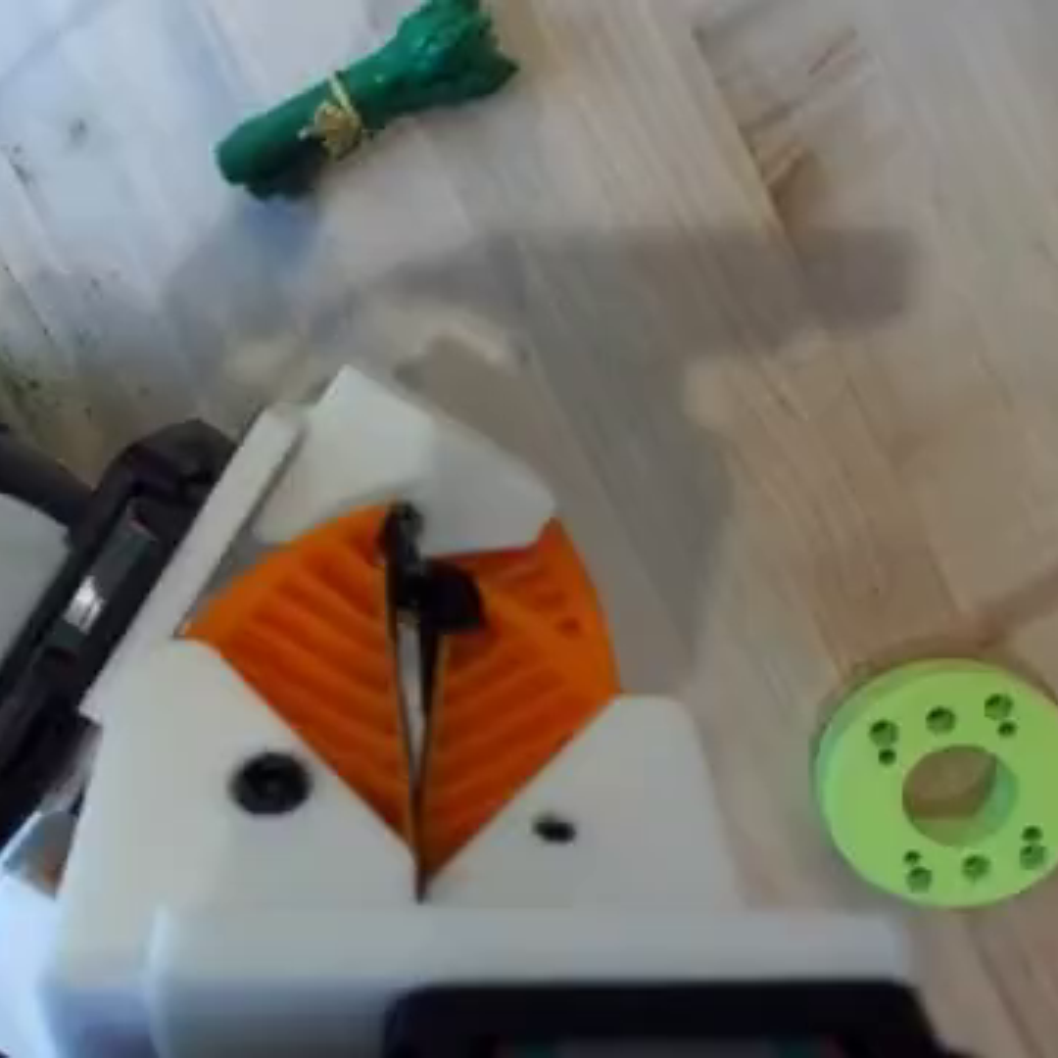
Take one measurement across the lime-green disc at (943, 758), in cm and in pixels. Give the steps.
Actual span: about 9.0 cm
Opposite edges: (906, 664), (1000, 899)
Span in the image = sqrt((1000 - 906)^2 + (899 - 664)^2) = 253 px
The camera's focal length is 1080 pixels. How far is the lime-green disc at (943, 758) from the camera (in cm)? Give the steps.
Depth = focal length * actual span / span in the image = 1080 * 9.0 / 253 = 38.4 cm
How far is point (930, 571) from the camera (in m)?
0.377
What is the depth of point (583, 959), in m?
0.102
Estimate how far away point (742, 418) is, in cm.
37.4
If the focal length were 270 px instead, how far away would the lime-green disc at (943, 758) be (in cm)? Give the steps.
Depth = focal length * actual span / span in the image = 270 * 9.0 / 253 = 9.6 cm
